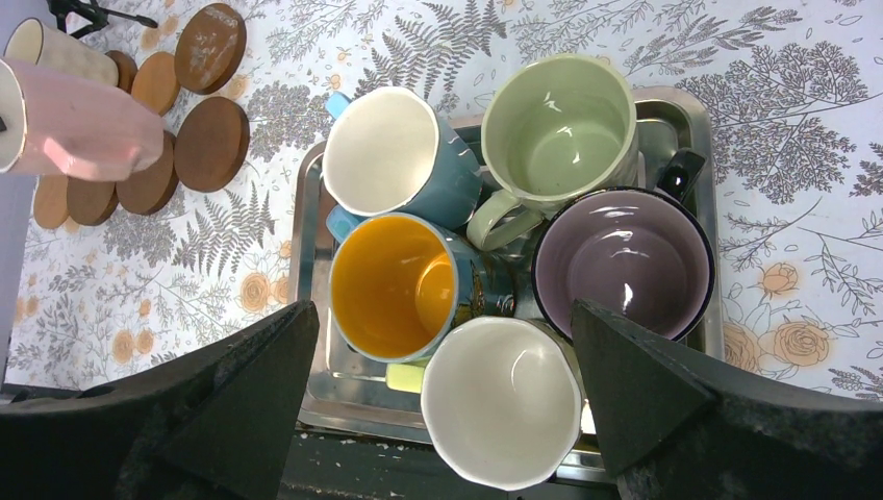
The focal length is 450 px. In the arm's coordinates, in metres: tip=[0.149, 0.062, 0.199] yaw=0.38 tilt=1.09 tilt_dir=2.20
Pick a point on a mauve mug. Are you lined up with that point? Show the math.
Mauve mug: at (624, 255)
Where the gripper would land if lowered vertically: (514, 315)
Offset right in the picture ≈ 0.047 m
Offset up in the picture ≈ 0.042 m
Picture right, in the arm's axes = (cos(yaw), sin(yaw)) = (cos(0.38), sin(0.38)) = (0.929, 0.371)
Picture up, in the arm's axes = (-sin(yaw), cos(yaw)) = (-0.371, 0.929)
Move = offset right × picture right + offset up × picture up = 0.047 × (0.929, 0.371) + 0.042 × (-0.371, 0.929) = (0.028, 0.056) m
Target = tip + move = (0.149, 0.062) + (0.028, 0.056) = (0.177, 0.118) m
Length of the move = √(0.028² + 0.056²) = 0.063 m
Lined up (within 0.02 m)? 0.063 ≥ 0.02, so no
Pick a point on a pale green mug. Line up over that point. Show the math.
Pale green mug: at (559, 125)
Where the gripper would land if lowered vertically: (514, 315)
Offset right in the picture ≈ 0.008 m
Offset up in the picture ≈ 0.142 m
Picture right, in the arm's axes = (cos(yaw), sin(yaw)) = (cos(0.38), sin(0.38)) = (0.929, 0.371)
Picture up, in the arm's axes = (-sin(yaw), cos(yaw)) = (-0.371, 0.929)
Move = offset right × picture right + offset up × picture up = 0.008 × (0.929, 0.371) + 0.142 × (-0.371, 0.929) = (-0.045, 0.135) m
Target = tip + move = (0.149, 0.062) + (-0.045, 0.135) = (0.104, 0.197) m
Length of the move = √((-0.045)² + 0.135²) = 0.142 m
Lined up to begin with (within 0.02 m)? 0.142 ≥ 0.02, so no
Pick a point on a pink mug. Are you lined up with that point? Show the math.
Pink mug: at (81, 132)
Where the gripper would land if lowered vertically: (514, 315)
Offset right in the picture ≈ -0.327 m
Offset up in the picture ≈ 0.142 m
Picture right, in the arm's axes = (cos(yaw), sin(yaw)) = (cos(0.38), sin(0.38)) = (0.929, 0.371)
Picture up, in the arm's axes = (-sin(yaw), cos(yaw)) = (-0.371, 0.929)
Move = offset right × picture right + offset up × picture up = -0.327 × (0.929, 0.371) + 0.142 × (-0.371, 0.929) = (-0.356, 0.011) m
Target = tip + move = (0.149, 0.062) + (-0.356, 0.011) = (-0.207, 0.073) m
Length of the move = √((-0.356)² + 0.011²) = 0.356 m
Lined up (within 0.02 m)? 0.356 ≥ 0.02, so no
